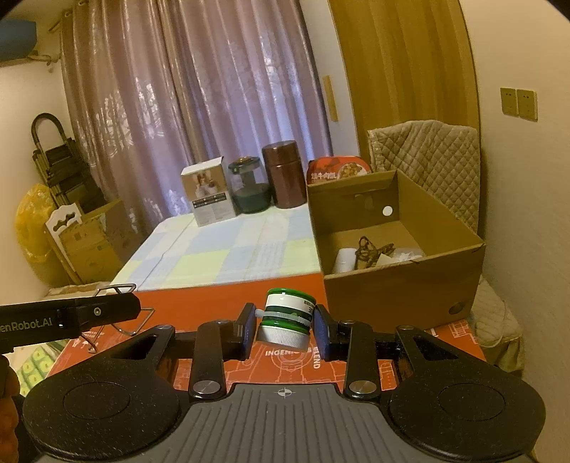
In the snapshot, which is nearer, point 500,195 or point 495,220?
point 500,195

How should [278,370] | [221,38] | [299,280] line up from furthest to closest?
[221,38] → [299,280] → [278,370]

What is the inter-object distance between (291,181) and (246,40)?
118.8 centimetres

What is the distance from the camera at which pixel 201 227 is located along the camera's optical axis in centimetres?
82.9

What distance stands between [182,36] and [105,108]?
30.19 inches

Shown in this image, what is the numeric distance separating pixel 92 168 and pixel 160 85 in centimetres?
90.3

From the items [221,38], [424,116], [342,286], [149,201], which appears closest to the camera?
[342,286]

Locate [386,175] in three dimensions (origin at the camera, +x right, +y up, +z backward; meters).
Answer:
(0.231, 0.158, -0.544)

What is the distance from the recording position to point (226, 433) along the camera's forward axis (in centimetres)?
4.3

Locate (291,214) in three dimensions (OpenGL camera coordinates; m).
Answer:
(0.029, 0.093, -0.764)

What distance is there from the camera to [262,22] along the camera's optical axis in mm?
1176

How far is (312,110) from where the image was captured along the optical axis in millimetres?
1465

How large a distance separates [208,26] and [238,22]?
193mm

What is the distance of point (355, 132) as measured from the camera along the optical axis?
79.5cm

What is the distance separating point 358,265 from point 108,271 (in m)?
1.338

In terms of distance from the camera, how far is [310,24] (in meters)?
1.037

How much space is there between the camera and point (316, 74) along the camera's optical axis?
1.321 m

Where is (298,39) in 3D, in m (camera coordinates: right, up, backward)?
(0.095, 1.230, -1.232)

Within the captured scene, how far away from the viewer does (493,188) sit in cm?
73.6

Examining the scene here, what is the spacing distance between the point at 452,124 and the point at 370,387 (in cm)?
99.6

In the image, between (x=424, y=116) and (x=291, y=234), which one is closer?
(x=291, y=234)

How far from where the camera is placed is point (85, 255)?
1210 mm

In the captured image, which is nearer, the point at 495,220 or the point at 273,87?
the point at 495,220
